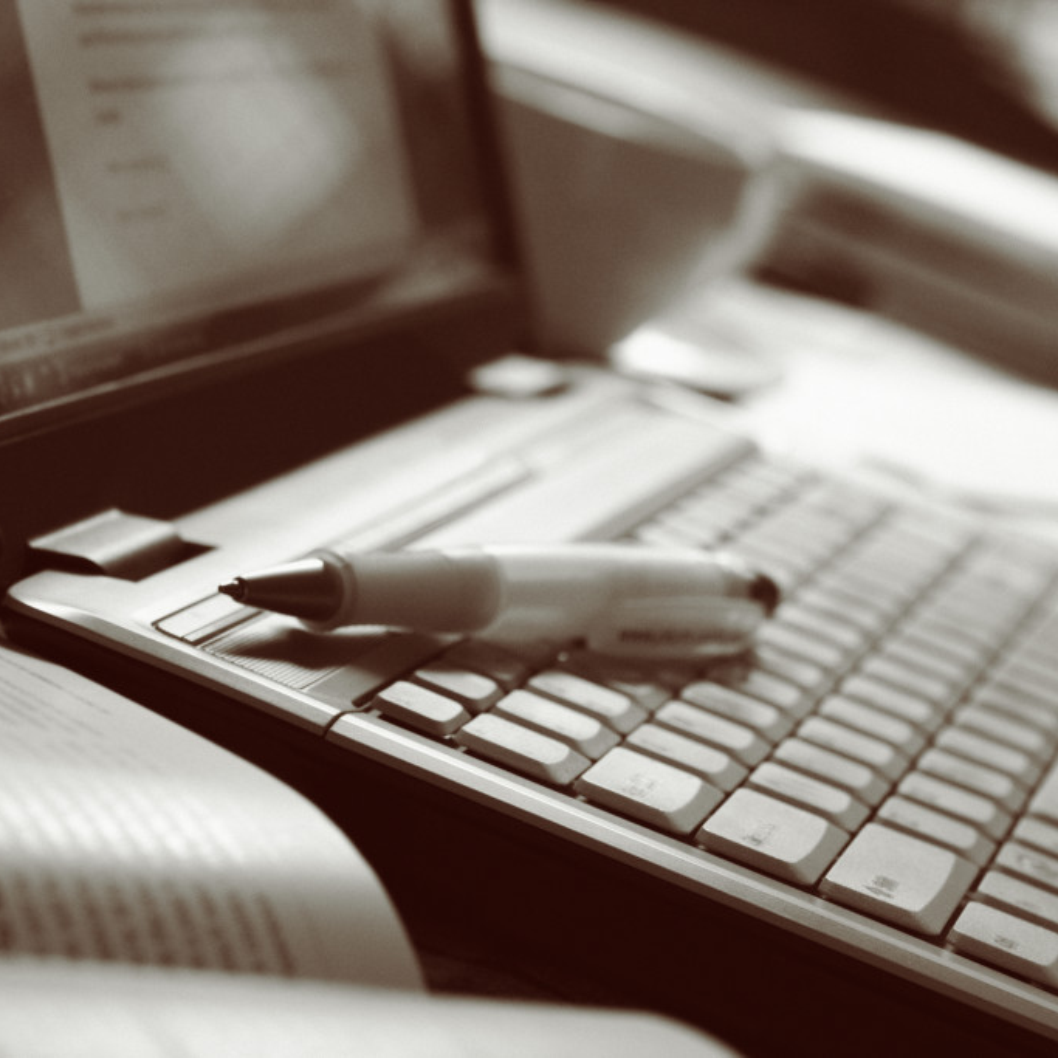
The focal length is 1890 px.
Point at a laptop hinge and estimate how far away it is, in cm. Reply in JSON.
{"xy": [113, 546], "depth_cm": 40.5}
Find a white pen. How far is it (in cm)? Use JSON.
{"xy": [530, 597], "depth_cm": 40.1}
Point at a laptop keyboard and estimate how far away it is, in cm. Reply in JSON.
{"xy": [883, 717], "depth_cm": 42.7}
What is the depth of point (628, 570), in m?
0.42
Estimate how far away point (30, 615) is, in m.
0.38
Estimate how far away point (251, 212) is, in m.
0.47
